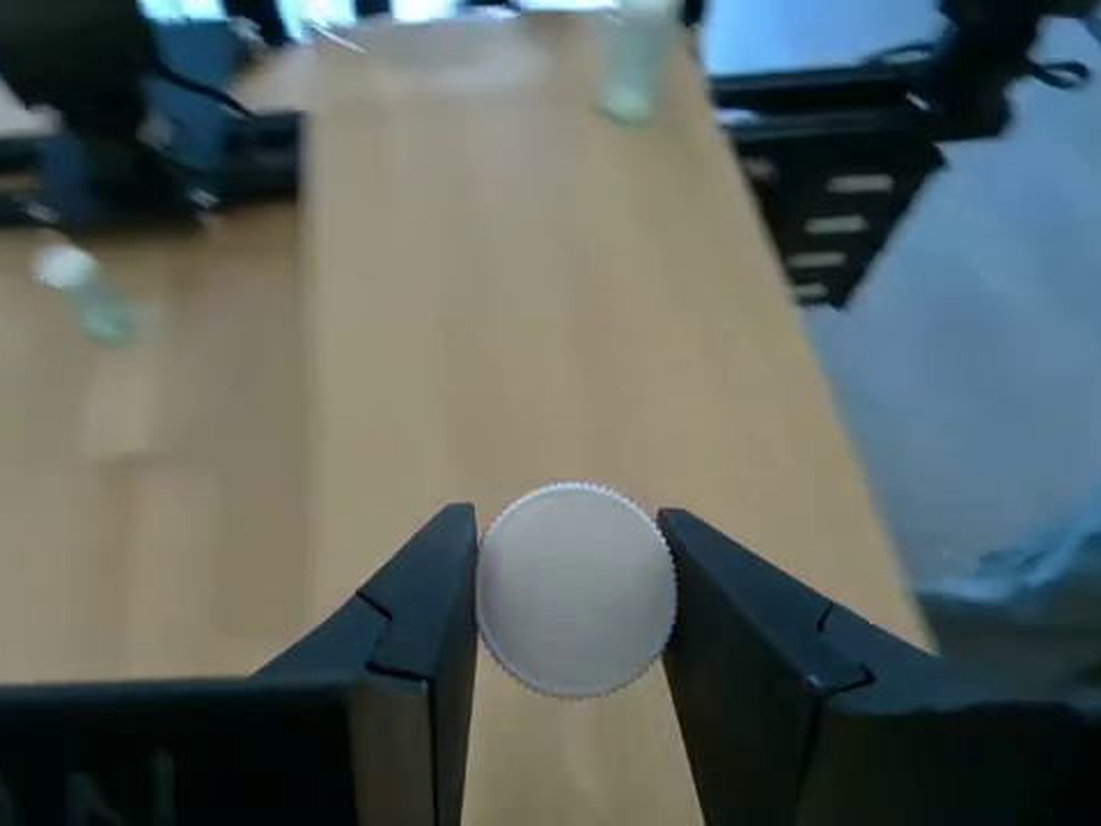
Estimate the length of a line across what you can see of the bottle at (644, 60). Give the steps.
Physical size ≈ 2.7 cm
Edge pixels: (607, 57), (667, 63)
Size in pixels = √((667 − 607)² + (63 − 57)²) = 60 px
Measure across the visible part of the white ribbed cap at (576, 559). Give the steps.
Physical size ≈ 2.7 cm
Edge pixels: (576, 485), (576, 696)
Size in pixels = 696 − 485 = 211 px
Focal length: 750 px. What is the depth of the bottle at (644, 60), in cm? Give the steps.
Distance = focal length × physical size ÷ size in pixels = 750 × 2.7 ÷ 60 = 33.8 cm
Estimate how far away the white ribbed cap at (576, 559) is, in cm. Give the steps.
Distance = focal length × physical size ÷ size in pixels = 750 × 2.7 ÷ 211 = 9.6 cm
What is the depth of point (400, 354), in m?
0.292
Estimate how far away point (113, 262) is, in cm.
50.1
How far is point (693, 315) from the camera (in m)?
0.303
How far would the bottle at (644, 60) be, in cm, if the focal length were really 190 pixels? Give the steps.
Distance = focal length × physical size ÷ size in pixels = 190 × 2.7 ÷ 60 = 8.6 cm
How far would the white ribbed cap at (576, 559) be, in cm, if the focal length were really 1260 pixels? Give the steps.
Distance = focal length × physical size ÷ size in pixels = 1260 × 2.7 ÷ 211 = 16.1 cm
